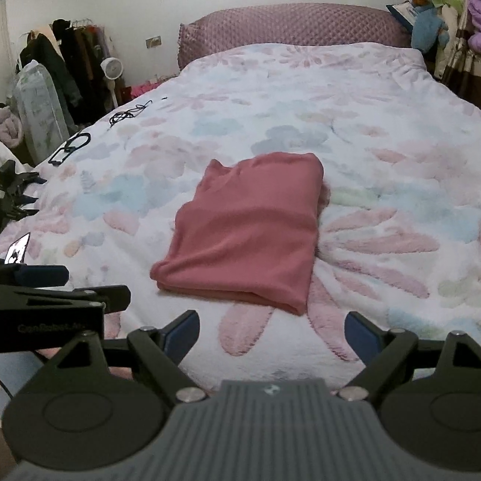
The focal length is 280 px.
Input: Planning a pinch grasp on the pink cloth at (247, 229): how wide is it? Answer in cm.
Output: Roughly 19.3 cm
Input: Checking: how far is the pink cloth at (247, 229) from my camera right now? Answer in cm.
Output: Roughly 34.3 cm
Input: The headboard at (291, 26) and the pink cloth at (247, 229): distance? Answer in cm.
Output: Roughly 209.7 cm
